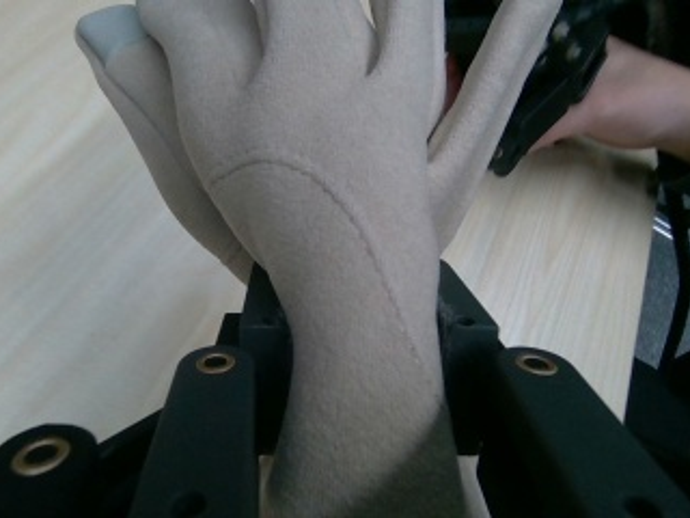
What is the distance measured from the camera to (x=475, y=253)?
0.301 m

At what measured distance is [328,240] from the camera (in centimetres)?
8.3

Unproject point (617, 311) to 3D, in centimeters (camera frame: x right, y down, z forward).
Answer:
(17.5, 3.4, 31.6)

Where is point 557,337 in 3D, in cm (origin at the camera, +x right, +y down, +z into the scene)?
(12.7, 4.8, 29.3)

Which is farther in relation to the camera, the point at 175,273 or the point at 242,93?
the point at 175,273

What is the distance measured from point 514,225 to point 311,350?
10.63 inches

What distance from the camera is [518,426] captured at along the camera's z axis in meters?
0.065

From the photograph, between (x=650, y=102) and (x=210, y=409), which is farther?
(x=650, y=102)

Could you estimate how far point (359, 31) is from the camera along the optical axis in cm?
9.7

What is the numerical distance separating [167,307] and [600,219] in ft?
0.984

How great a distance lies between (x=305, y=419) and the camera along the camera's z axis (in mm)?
77

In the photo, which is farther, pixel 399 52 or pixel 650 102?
pixel 650 102

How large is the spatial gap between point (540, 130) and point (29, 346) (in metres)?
0.285

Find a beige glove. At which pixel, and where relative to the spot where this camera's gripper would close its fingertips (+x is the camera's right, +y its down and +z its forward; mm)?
(324, 203), offset (-4, -17, -30)

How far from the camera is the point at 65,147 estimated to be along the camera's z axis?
247mm

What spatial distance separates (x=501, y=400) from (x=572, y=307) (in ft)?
0.867

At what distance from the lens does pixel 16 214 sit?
22.3 cm

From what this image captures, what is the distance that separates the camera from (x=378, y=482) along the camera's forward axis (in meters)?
0.073
